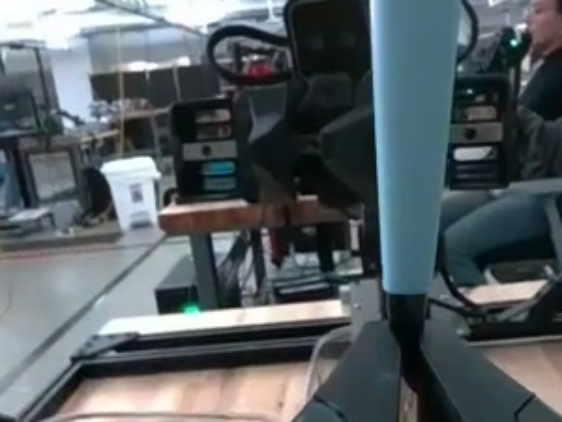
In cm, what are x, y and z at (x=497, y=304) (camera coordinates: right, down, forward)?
(25.7, 11.1, 69.2)

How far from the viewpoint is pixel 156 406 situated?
2.027 feet

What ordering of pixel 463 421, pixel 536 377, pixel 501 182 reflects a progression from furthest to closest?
pixel 536 377
pixel 501 182
pixel 463 421

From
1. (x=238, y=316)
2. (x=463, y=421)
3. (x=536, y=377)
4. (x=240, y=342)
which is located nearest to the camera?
(x=463, y=421)

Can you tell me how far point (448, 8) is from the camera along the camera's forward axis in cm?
7.9

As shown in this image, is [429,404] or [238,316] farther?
[238,316]

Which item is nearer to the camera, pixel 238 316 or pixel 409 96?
pixel 409 96

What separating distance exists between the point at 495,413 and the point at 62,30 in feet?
18.941

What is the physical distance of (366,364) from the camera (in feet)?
0.275

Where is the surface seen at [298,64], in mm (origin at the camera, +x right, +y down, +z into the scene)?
(10, -77, 327)

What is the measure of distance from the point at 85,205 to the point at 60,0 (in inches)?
67.10

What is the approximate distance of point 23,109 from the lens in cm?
548.1

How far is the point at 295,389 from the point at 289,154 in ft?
1.207

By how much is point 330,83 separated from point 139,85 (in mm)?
5385

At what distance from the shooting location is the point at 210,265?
6.116 ft

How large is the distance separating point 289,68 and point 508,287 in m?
0.533

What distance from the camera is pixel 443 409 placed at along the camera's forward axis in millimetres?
73

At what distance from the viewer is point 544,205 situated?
1.715 meters

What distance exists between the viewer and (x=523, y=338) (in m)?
0.637

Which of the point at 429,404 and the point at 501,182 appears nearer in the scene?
the point at 429,404

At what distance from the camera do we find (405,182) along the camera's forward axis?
89 mm

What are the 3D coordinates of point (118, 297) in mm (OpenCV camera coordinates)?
(-986, 536, 3845)

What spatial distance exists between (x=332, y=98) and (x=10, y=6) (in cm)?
564.5
